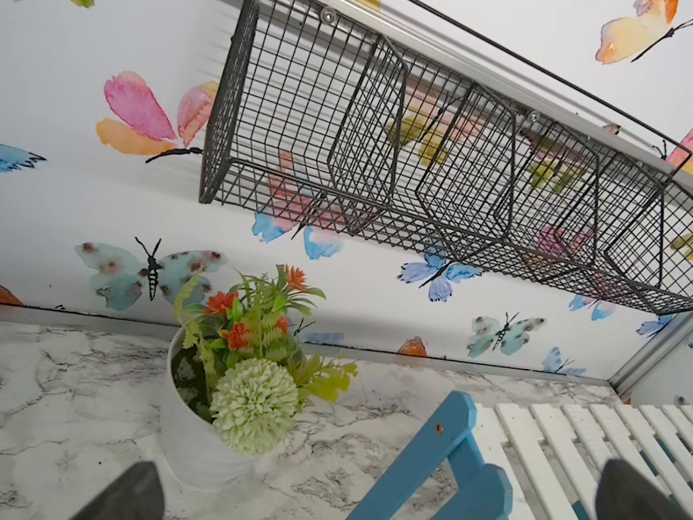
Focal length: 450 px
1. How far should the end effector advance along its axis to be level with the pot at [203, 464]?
around 196 mm
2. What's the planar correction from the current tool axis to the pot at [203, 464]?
146 mm left, then 261 mm down
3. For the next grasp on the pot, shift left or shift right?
left
